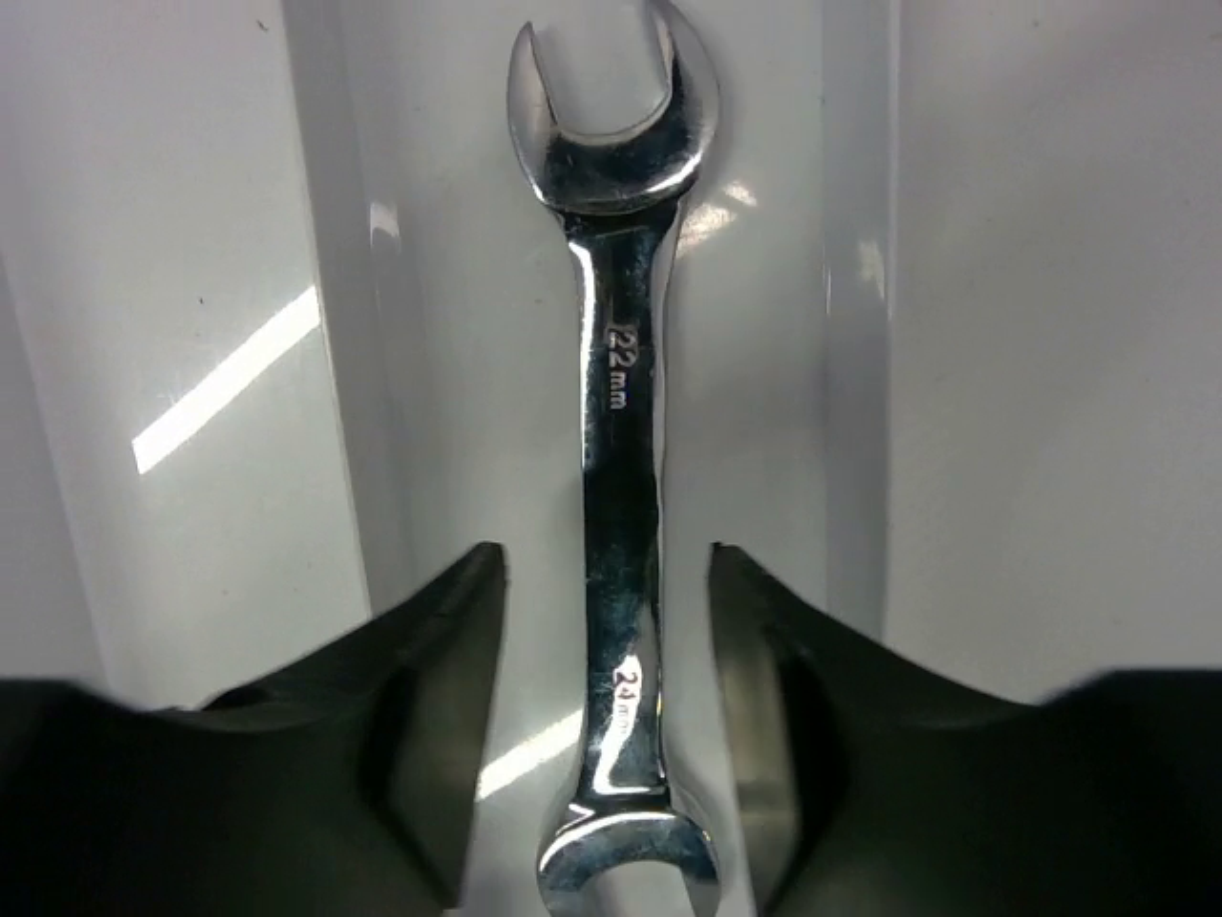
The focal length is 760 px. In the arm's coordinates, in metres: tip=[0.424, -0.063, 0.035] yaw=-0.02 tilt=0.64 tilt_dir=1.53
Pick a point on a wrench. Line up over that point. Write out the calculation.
Wrench: at (613, 190)
Spot straight below the gripper: (604, 528)
Offset right in the picture ≈ 0.002 m
Offset up in the picture ≈ 0.072 m
Picture right, in the arm's axes = (cos(yaw), sin(yaw)) = (cos(-0.02), sin(-0.02)) = (1.000, -0.020)
Picture up, in the arm's axes = (-sin(yaw), cos(yaw)) = (0.020, 1.000)
Move = offset right · picture right + offset up · picture up = 0.002 · (1.000, -0.020) + 0.072 · (0.020, 1.000) = (0.003, 0.072) m
Target = tip + move = (0.424, -0.063) + (0.003, 0.072) = (0.427, 0.009) m
Distance to move = √(0.003² + 0.072²) = 0.072 m
Already lined up (within 0.02 m)? 0.072 ≥ 0.02, so no
